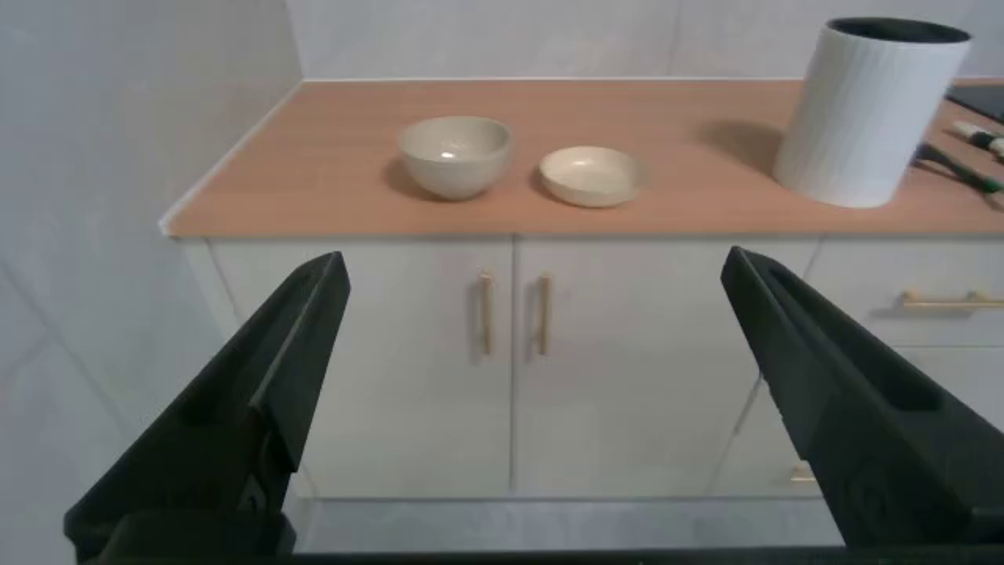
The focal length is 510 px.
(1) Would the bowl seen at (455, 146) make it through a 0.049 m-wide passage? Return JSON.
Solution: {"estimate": false}
